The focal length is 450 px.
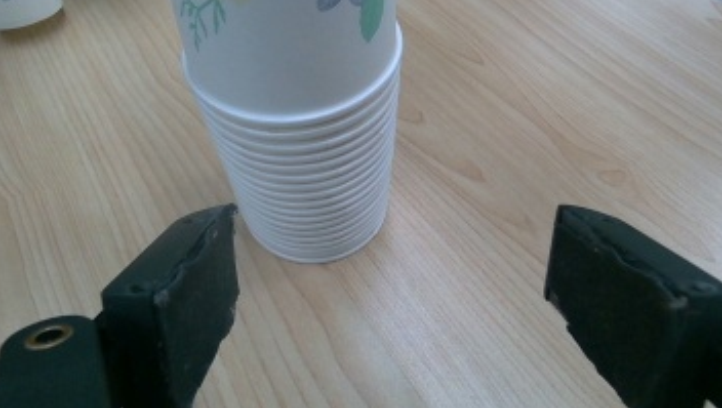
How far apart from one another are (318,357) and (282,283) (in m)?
0.04

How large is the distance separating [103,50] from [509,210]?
0.28 metres

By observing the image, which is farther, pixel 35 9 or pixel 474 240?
pixel 35 9

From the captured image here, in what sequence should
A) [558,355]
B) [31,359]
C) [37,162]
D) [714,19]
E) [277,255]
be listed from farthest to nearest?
1. [714,19]
2. [37,162]
3. [277,255]
4. [558,355]
5. [31,359]

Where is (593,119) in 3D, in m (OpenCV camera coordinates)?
(0.135, -0.049, 0.259)

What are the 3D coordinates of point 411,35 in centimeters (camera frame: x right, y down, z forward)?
(3.4, -11.3, 30.0)

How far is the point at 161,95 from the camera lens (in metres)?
0.27

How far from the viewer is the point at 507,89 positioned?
272 mm

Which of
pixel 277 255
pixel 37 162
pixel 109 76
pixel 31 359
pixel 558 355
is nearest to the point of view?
pixel 31 359

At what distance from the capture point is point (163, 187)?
23.2cm

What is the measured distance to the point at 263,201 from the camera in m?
0.17

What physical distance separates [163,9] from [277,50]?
10.07 inches

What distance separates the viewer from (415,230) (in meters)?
0.22

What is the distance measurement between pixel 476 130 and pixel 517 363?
0.13m

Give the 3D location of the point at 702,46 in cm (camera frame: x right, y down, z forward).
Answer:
(22.5, -10.4, 29.5)

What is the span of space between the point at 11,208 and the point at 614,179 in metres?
0.31

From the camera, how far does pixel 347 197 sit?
6.79 inches

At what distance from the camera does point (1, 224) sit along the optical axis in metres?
0.22

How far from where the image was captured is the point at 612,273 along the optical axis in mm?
78

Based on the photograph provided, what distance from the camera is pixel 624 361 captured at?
0.08 m

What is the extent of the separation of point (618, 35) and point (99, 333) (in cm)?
34.3

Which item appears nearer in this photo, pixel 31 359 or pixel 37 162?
pixel 31 359

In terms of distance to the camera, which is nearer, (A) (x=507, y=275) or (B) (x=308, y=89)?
(B) (x=308, y=89)
